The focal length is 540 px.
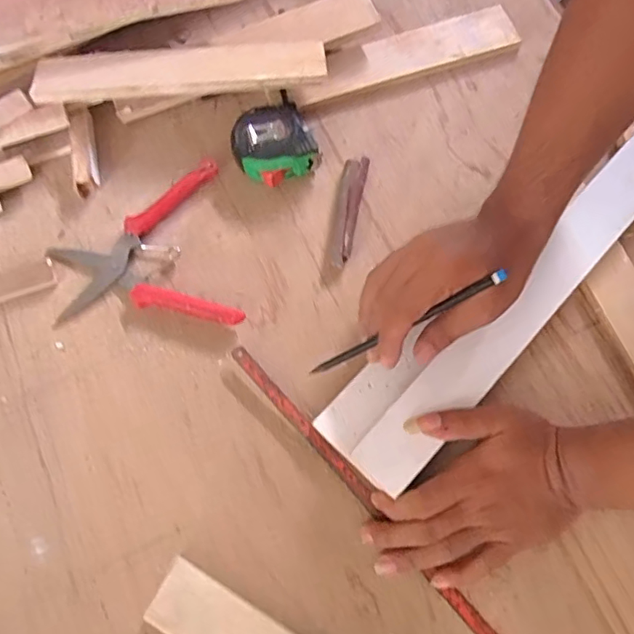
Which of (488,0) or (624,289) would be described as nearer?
(624,289)

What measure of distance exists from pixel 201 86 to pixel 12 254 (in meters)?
0.226

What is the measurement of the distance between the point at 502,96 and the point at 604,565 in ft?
1.417

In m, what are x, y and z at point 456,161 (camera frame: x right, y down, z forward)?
(0.135, -0.150, 0.522)

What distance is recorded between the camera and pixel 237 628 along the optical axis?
1.297 ft

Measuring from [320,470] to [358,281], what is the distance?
16.6 cm

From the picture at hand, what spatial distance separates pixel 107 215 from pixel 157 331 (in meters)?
0.122

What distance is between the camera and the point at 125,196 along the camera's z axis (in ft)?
1.646

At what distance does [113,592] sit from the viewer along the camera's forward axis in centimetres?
40.9

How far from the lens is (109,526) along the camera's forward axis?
42.4 cm

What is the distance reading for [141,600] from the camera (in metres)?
0.406

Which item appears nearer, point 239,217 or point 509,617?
point 509,617

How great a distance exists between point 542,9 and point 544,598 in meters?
0.563

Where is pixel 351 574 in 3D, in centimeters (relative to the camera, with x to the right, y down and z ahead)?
(2.6, 19.7, 41.5)

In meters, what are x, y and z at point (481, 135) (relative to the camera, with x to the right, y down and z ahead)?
(0.160, -0.176, 0.525)

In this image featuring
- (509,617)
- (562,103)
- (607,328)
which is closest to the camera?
(562,103)

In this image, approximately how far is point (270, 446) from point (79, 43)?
410mm

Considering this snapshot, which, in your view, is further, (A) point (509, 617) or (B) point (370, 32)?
(B) point (370, 32)

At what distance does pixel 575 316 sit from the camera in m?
0.477

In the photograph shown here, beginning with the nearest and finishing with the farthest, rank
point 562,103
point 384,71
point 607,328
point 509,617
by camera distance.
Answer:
point 562,103
point 509,617
point 607,328
point 384,71

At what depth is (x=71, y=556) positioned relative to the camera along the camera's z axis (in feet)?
1.366

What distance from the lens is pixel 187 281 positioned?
475 mm

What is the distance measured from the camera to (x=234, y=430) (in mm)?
442
